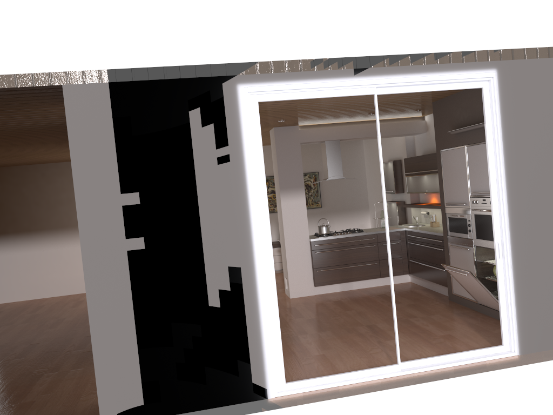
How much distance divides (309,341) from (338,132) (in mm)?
3573

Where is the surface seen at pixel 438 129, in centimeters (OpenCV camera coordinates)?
(216, -103, 637)

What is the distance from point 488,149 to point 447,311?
2.48 meters

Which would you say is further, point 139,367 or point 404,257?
point 404,257

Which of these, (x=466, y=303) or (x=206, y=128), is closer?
(x=206, y=128)

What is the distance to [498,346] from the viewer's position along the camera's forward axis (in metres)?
4.45

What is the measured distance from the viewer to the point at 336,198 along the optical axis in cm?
1071

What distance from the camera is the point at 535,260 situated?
443 centimetres

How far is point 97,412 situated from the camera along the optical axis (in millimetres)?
4076

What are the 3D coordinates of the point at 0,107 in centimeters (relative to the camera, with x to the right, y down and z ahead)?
(-245, -89, 424)

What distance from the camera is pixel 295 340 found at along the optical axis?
17.9ft

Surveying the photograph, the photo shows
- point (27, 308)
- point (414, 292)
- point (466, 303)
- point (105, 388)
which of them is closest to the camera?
point (105, 388)

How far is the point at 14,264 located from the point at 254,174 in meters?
7.70

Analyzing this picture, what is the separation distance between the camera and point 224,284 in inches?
155

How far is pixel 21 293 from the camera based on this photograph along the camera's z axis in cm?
962

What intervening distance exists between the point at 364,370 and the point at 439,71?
2.71 m

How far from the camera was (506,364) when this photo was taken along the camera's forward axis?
4399 mm

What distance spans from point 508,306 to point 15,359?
5.56 meters

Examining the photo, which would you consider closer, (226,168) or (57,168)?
(226,168)

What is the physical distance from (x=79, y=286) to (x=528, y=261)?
8408 millimetres

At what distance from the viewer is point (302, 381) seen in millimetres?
4096

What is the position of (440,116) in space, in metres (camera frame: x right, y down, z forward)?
(2.16, -1.19, 6.30)

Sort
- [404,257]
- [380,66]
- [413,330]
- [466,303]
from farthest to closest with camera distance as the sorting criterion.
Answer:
[404,257] > [466,303] > [413,330] > [380,66]
